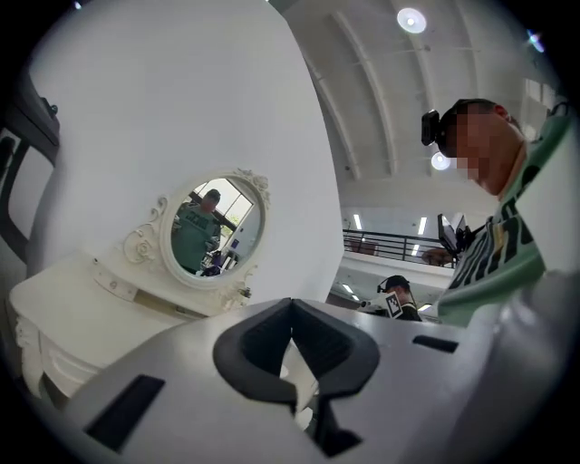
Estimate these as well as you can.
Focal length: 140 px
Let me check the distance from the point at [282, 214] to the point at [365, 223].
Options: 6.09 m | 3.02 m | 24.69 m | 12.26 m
6.09 m
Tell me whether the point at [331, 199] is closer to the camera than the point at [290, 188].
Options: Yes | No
No
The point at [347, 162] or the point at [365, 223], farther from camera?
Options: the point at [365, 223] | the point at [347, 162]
the point at [365, 223]
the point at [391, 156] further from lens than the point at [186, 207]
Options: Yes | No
Yes
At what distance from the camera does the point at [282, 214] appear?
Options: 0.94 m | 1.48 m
0.94 m
